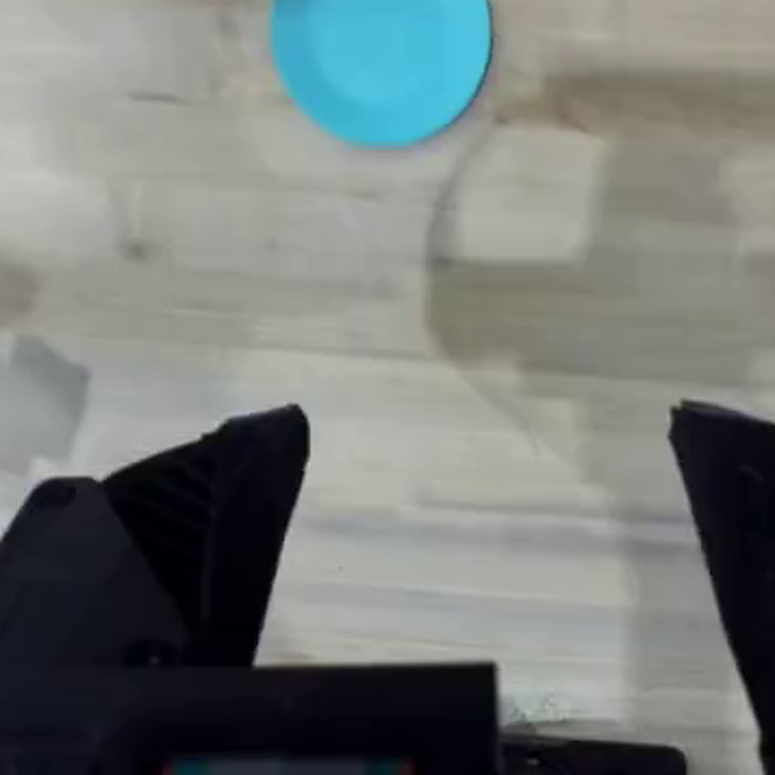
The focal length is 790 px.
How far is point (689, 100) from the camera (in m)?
0.424
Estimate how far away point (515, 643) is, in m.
0.499
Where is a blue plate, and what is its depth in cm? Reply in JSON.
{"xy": [380, 55], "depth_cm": 41.7}
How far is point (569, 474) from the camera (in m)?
0.473
